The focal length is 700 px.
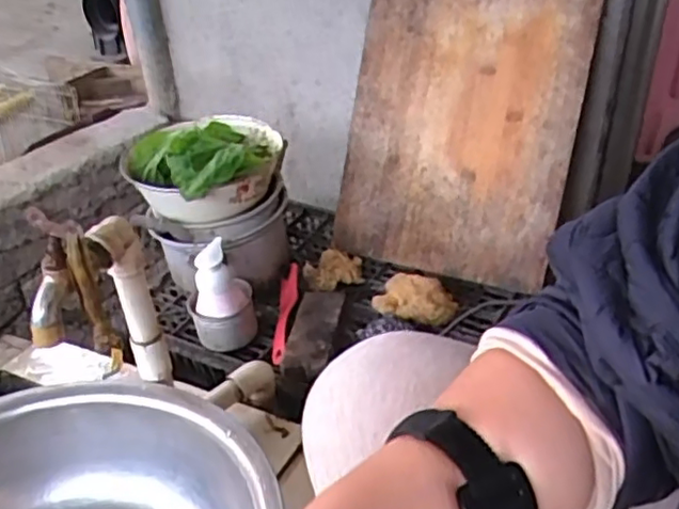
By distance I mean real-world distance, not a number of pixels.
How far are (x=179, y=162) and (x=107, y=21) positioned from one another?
36.12 inches

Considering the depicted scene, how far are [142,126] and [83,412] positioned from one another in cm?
72.9

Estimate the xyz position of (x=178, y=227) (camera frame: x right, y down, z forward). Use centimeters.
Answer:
(-19.7, -3.2, 85.3)

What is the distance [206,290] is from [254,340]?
9.4cm

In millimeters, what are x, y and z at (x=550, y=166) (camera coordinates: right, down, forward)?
(246, -102, 823)

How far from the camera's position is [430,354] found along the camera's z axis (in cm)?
42.4

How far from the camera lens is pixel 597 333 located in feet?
0.965

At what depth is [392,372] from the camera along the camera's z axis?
1.344 feet

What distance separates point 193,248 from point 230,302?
8.7 cm

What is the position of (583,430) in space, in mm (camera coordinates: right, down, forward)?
(112, 81, 317)

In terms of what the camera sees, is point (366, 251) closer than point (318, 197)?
Yes

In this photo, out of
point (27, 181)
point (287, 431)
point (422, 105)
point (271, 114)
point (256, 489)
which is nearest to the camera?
point (256, 489)

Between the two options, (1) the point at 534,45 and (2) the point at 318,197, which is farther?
(2) the point at 318,197

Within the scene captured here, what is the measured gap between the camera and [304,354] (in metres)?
0.782

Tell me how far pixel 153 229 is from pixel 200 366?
0.182m

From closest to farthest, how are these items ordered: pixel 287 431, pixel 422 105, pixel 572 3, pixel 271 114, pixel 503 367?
pixel 503 367 < pixel 287 431 < pixel 572 3 < pixel 422 105 < pixel 271 114

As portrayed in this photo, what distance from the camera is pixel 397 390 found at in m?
0.402

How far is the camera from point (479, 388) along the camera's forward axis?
33.1 centimetres

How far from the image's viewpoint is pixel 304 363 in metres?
0.768

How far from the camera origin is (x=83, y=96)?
4.588 ft

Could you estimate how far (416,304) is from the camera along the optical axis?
82.0cm

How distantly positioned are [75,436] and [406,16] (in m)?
0.633
